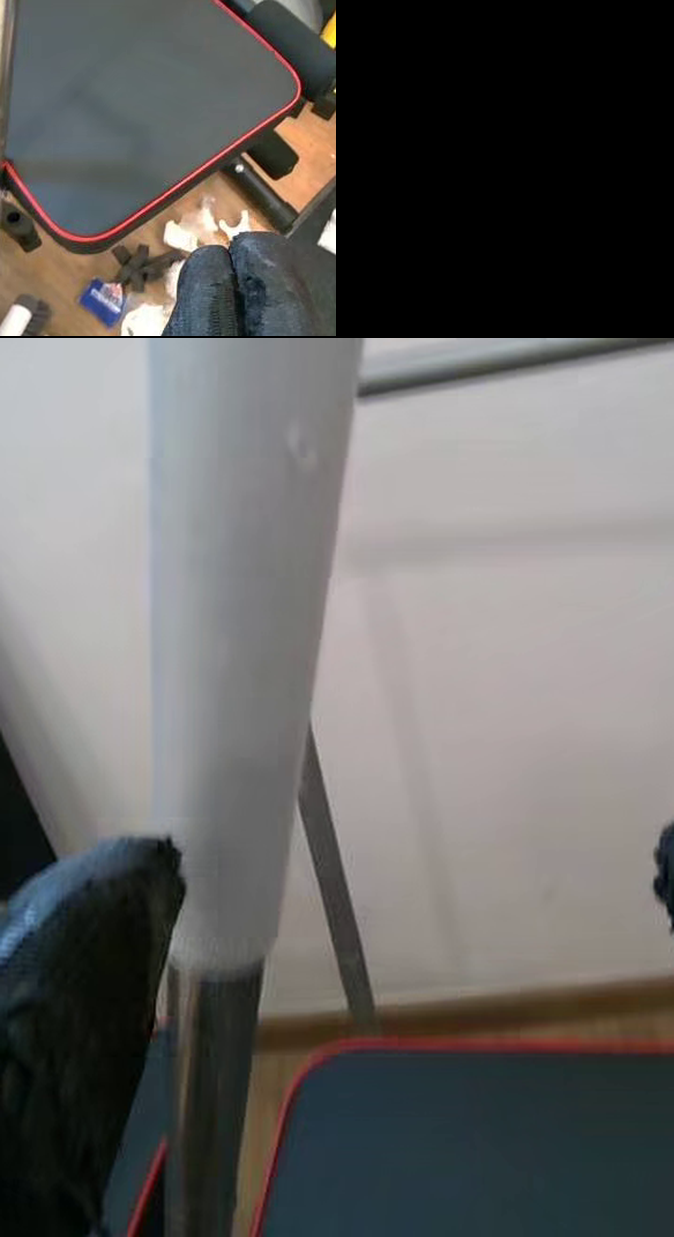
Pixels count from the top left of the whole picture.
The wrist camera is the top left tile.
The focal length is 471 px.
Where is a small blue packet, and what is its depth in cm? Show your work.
Pixel: (108, 298)
Edges: (88, 285), (122, 313)
Span in the image = √((122 − 88)² + (313 − 285)²) = 44 px
Physical span ≈ 6.7 cm
Distance from the camera = focal length × physical span / span in the image = 471 × 6.7 / 44 = 71.7 cm
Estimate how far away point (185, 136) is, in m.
0.42
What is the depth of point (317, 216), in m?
0.90
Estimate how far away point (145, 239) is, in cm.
78.4
